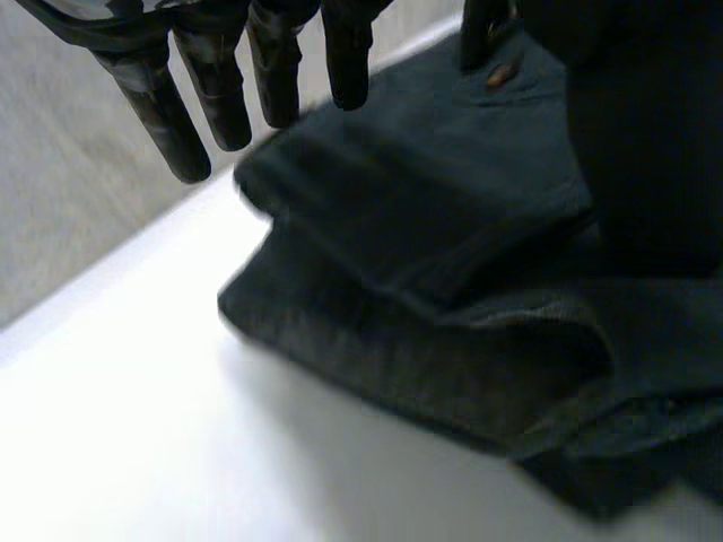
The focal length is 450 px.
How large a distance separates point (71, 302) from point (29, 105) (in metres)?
0.235

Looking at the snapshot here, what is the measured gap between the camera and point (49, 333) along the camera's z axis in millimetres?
401

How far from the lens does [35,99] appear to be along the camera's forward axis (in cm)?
49.9

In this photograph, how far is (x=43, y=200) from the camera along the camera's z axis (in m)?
0.519

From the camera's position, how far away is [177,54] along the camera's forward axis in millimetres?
577

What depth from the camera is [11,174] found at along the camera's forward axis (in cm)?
49.7

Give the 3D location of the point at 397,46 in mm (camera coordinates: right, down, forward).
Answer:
(61, -406, 785)

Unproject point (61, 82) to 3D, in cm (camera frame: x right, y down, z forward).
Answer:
(-35.0, -22.3, 51.0)

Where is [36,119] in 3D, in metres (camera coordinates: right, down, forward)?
(-0.372, -0.178, 0.502)

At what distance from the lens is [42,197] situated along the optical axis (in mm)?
517

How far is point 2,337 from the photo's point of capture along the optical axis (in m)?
0.484

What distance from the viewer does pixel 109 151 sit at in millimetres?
550

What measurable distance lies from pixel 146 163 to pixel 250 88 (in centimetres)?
18.2

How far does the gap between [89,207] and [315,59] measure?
39.7 centimetres

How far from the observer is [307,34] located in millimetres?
682

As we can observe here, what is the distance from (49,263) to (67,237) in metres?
0.037
